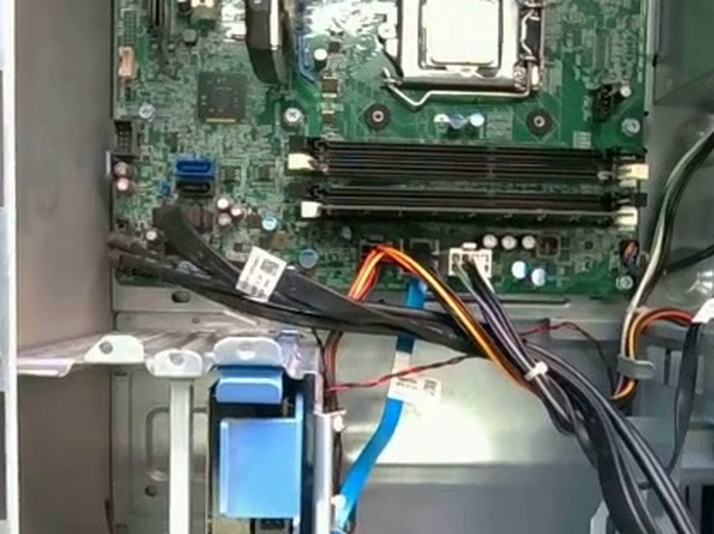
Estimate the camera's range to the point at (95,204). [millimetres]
About 292 mm.
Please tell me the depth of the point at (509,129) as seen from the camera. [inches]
Roughly 12.7 in from the viewpoint.
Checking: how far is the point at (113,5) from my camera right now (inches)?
The depth is 12.4 in.
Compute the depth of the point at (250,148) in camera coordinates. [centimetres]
The camera is 31.4 cm from the point at (250,148).
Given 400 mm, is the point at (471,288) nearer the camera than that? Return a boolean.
true
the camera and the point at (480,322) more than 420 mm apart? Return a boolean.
false
